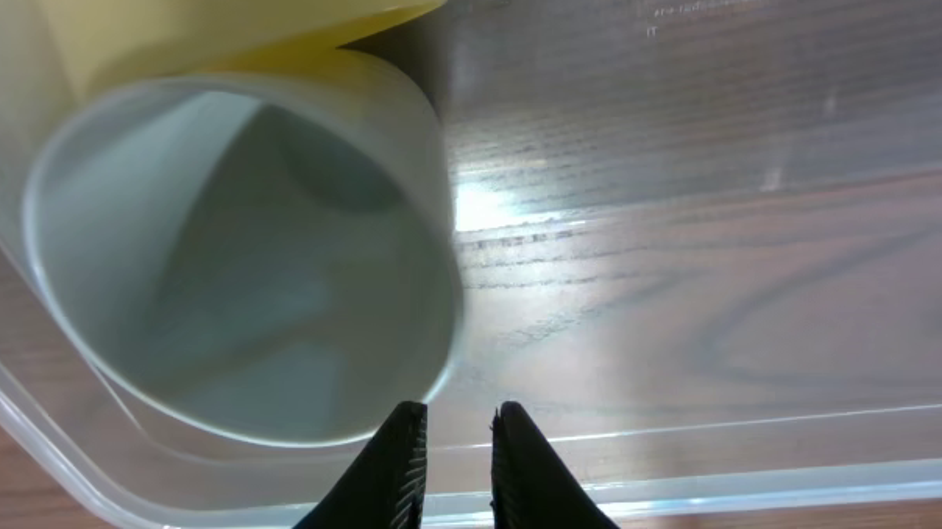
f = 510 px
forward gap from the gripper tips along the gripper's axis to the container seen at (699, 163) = 86 mm
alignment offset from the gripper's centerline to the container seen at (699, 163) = 80 mm to the right, 26 mm up
